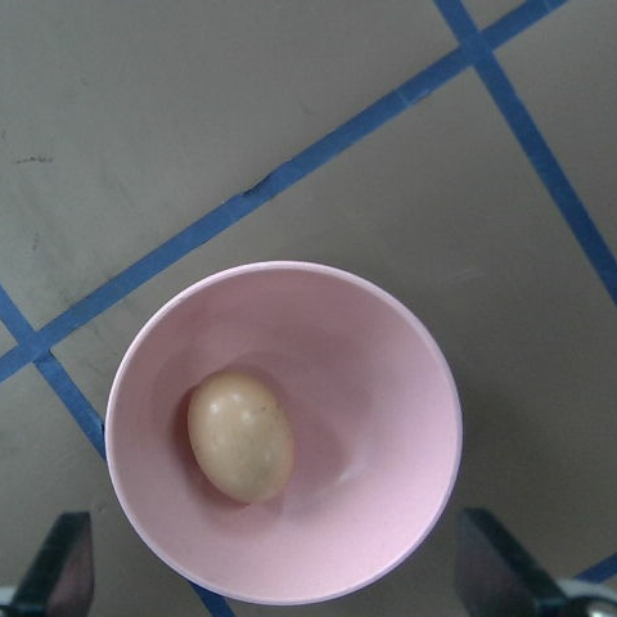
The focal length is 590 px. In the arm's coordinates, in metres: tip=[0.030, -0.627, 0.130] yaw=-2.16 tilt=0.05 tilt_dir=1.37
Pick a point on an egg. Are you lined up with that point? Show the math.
Egg: at (242, 436)
Spot straight below the gripper: (262, 423)
Error right in the image ≈ -0.008 m
Error up in the image ≈ -0.006 m
Image right, in the arm's axes = (cos(yaw), sin(yaw)) = (cos(-2.16), sin(-2.16)) = (-0.556, -0.831)
Image up, in the arm's axes = (-sin(yaw), cos(yaw)) = (0.831, -0.556)
Move = error right · image right + error up · image up = -0.008 · (-0.556, -0.831) + (-0.006) · (0.831, -0.556) = (-0.001, 0.010) m
Goal = tip + move = (0.030, -0.627) + (-0.001, 0.010) = (0.029, -0.617) m
Distance to move = √((-0.001)² + 0.010²) = 0.010 m
Lined up (within 0.02 m)? 0.010 < 0.02, so yes
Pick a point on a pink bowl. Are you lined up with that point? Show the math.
Pink bowl: at (413, 387)
Spot straight below the gripper: (262, 423)
Error right in the image ≈ 0.060 m
Error up in the image ≈ 0.017 m
Image right, in the arm's axes = (cos(yaw), sin(yaw)) = (cos(-2.16), sin(-2.16)) = (-0.556, -0.831)
Image up, in the arm's axes = (-sin(yaw), cos(yaw)) = (0.831, -0.556)
Move = error right · image right + error up · image up = 0.060 · (-0.556, -0.831) + 0.017 · (0.831, -0.556) = (-0.019, -0.059) m
Goal = tip + move = (0.030, -0.627) + (-0.019, -0.059) = (0.011, -0.686) m
Distance to move = √((-0.019)² + (-0.059)²) = 0.062 m
Lined up (within 0.02 m)? 0.062 ≥ 0.02, so no
